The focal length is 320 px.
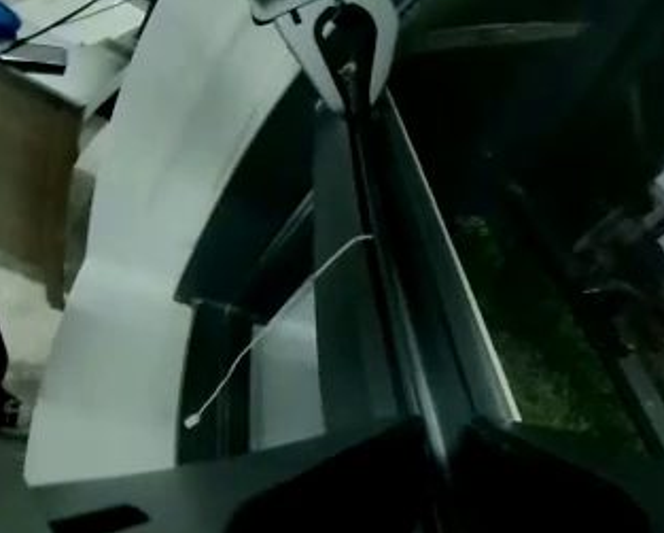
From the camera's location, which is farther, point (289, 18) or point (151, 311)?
point (151, 311)

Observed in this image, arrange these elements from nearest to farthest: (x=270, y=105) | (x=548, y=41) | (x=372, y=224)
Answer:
1. (x=372, y=224)
2. (x=548, y=41)
3. (x=270, y=105)

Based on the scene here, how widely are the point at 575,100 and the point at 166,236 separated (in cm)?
85.3

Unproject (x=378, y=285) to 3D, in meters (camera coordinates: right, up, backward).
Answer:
(0.021, -0.009, -0.149)

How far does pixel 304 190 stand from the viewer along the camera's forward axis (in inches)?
23.80

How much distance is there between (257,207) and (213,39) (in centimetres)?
30.1

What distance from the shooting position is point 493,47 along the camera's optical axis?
36.3cm

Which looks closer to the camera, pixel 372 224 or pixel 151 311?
pixel 372 224

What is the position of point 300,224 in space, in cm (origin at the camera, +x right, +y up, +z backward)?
(-6.5, 8.5, -66.6)

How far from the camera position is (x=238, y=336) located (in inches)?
32.70

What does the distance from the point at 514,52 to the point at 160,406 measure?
95.7 cm

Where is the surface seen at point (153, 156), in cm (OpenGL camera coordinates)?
(-32.8, 19.1, -56.8)

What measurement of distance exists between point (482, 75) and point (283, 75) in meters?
0.306

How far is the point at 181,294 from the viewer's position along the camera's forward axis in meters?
0.822

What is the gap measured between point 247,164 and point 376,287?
1.611 ft

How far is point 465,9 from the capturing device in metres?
0.327

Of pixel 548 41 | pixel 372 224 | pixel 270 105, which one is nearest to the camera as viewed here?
pixel 372 224

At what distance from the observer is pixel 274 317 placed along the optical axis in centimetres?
89.3

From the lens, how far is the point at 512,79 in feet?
1.292

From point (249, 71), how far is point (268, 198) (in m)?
0.229

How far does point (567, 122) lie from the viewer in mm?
422

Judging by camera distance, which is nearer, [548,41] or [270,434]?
[548,41]

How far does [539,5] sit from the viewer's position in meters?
0.305
